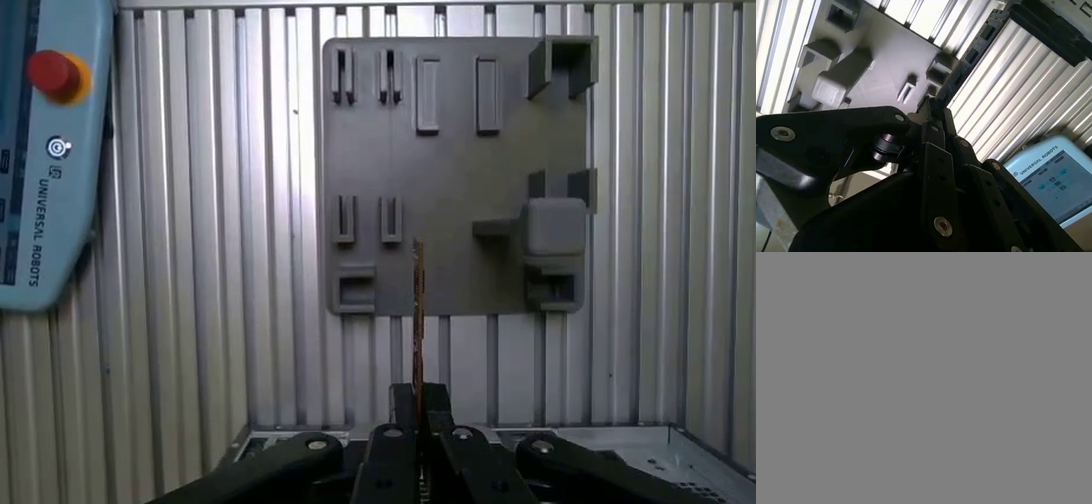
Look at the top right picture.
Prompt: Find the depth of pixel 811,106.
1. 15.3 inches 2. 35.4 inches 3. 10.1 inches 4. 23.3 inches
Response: 1

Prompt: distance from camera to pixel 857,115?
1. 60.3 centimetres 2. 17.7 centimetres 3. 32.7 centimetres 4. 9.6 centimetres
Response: 4

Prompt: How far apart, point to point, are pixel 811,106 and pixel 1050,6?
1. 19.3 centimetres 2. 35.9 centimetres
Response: 2

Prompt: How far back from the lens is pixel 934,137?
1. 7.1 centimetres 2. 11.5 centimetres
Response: 2

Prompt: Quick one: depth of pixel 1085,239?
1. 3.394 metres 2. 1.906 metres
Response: 2

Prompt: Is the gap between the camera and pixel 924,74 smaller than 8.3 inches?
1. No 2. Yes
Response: 1

